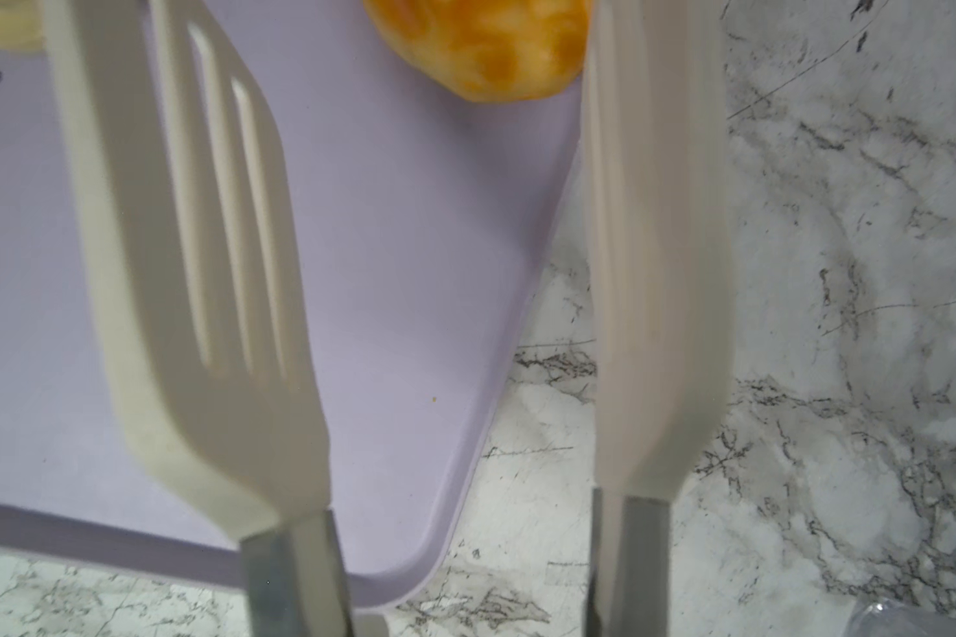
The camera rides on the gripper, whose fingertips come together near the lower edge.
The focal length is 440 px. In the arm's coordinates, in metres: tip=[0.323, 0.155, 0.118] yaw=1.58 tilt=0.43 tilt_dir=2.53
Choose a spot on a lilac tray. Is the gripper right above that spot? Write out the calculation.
Lilac tray: at (426, 181)
Going straight down, the gripper lands at: (425, 469)
Error right in the picture ≈ 0.001 m
Error up in the picture ≈ 0.114 m
Picture right, in the arm's axes = (cos(yaw), sin(yaw)) = (cos(1.58), sin(1.58)) = (-0.009, 1.000)
Picture up, in the arm's axes = (-sin(yaw), cos(yaw)) = (-1.000, -0.009)
Move = error right · picture right + error up · picture up = 0.001 · (-0.009, 1.000) + 0.114 · (-1.000, -0.009) = (-0.114, 0.000) m
Target = tip + move = (0.323, 0.155) + (-0.114, 0.000) = (0.209, 0.155) m
Length of the move = √((-0.114)² + 0.000²) = 0.114 m
Lined up (within 0.02 m)? 0.114 ≥ 0.02, so no
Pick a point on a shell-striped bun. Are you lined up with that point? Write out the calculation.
Shell-striped bun: at (500, 48)
Going straight down, the gripper lands at: (425, 469)
Error right in the picture ≈ 0.024 m
Error up in the picture ≈ 0.151 m
Picture right, in the arm's axes = (cos(yaw), sin(yaw)) = (cos(1.58), sin(1.58)) = (-0.009, 1.000)
Picture up, in the arm's axes = (-sin(yaw), cos(yaw)) = (-1.000, -0.009)
Move = error right · picture right + error up · picture up = 0.024 · (-0.009, 1.000) + 0.151 · (-1.000, -0.009) = (-0.151, 0.023) m
Target = tip + move = (0.323, 0.155) + (-0.151, 0.023) = (0.172, 0.178) m
Length of the move = √((-0.151)² + 0.023²) = 0.153 m
Lined up (within 0.02 m)? 0.153 ≥ 0.02, so no
